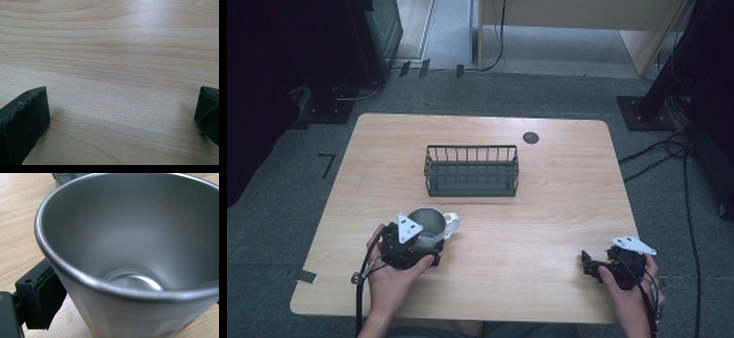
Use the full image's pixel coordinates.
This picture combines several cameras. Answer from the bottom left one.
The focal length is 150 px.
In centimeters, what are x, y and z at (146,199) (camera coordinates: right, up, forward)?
(2.3, 3.6, 9.3)

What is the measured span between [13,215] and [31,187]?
0.062 meters

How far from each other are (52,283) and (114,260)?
55mm

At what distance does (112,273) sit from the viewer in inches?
4.89

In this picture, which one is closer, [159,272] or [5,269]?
[159,272]

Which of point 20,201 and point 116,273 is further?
point 20,201

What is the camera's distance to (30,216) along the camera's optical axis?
22.3cm

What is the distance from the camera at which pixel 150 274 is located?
12.1 centimetres

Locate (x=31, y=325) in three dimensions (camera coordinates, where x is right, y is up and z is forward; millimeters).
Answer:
(-38, -34, 74)

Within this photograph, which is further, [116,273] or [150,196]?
[116,273]

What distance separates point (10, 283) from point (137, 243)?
0.496ft

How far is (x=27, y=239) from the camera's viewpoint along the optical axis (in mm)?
202

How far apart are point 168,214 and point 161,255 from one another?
3.0 cm

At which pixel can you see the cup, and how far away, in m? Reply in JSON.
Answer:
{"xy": [146, 241], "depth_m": 0.109}

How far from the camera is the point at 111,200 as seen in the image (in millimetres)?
93

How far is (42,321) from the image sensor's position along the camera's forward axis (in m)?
0.072

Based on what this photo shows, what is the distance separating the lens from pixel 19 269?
181 millimetres

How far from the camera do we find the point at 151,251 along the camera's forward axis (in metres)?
0.111
